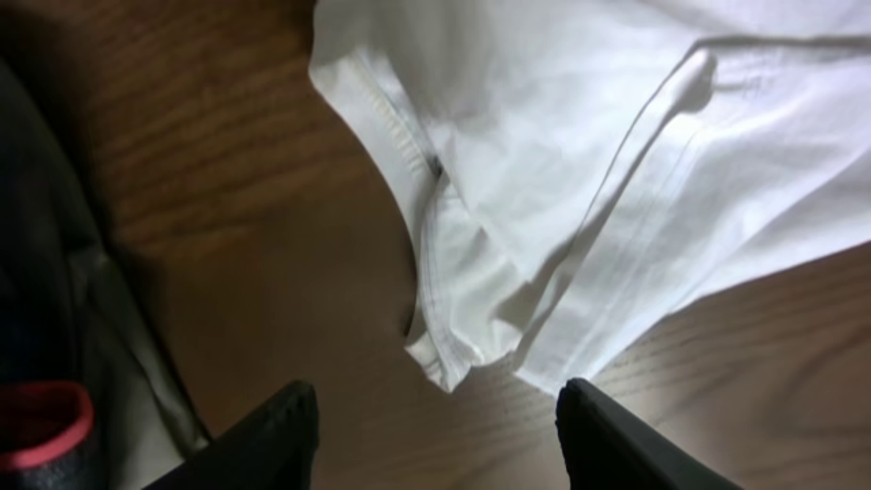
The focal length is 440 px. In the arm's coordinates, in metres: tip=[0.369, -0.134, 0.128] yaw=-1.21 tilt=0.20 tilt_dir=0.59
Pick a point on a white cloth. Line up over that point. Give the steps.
White cloth: at (618, 143)
Where the gripper would land: (449, 246)
Error right in the picture ≈ 0.077 m
Error up in the picture ≈ 0.052 m
Picture right, in the arm's axes = (cos(yaw), sin(yaw)) = (cos(-1.21), sin(-1.21)) = (0.353, -0.936)
Picture up, in the arm's axes = (-sin(yaw), cos(yaw)) = (0.936, 0.353)
Move = error right · picture right + error up · picture up = 0.077 · (0.353, -0.936) + 0.052 · (0.936, 0.353) = (0.076, -0.054) m
New position = tip + move = (0.369, -0.134) + (0.076, -0.054) = (0.445, -0.188) m
Length of the move = √(0.076² + (-0.054)²) = 0.093 m
Lined up before the move (within 0.02 m)? 0.093 ≥ 0.02, so no
